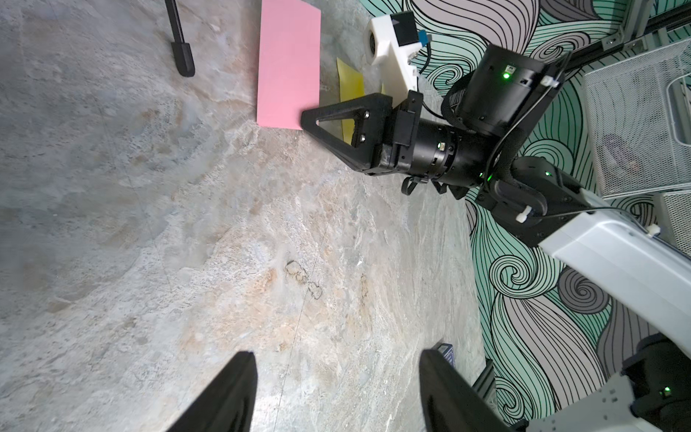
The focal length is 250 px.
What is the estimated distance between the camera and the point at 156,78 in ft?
0.617

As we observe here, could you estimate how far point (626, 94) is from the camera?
55.9 cm

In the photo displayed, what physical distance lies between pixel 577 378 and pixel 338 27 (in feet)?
2.995

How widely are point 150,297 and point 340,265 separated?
19.0 cm

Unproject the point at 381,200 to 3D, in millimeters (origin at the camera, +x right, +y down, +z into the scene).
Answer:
(56, -22, 401)

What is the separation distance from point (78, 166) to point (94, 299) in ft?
0.253

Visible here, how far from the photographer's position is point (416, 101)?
24.3cm

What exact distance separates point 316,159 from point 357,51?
229mm

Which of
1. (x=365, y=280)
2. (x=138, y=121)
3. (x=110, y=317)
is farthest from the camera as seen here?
(x=365, y=280)

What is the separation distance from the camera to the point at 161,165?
181 mm

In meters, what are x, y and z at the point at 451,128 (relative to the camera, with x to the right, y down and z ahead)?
(0.110, -0.085, 0.264)

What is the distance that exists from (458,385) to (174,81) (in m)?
0.258

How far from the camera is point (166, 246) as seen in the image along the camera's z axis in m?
0.176

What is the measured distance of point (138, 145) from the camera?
17.3cm

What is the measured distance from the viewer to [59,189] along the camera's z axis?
0.140 meters

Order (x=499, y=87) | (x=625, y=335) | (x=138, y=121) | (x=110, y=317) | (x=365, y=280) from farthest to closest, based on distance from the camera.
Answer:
(x=625, y=335), (x=365, y=280), (x=499, y=87), (x=138, y=121), (x=110, y=317)

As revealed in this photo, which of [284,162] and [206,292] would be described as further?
[284,162]

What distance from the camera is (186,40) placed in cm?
21.0

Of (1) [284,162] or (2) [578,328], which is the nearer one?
(1) [284,162]

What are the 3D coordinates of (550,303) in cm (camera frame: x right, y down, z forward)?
(54.5, 21.8, 67.3)

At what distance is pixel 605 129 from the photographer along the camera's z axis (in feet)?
1.881

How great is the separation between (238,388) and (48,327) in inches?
5.51

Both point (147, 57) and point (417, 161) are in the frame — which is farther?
point (417, 161)
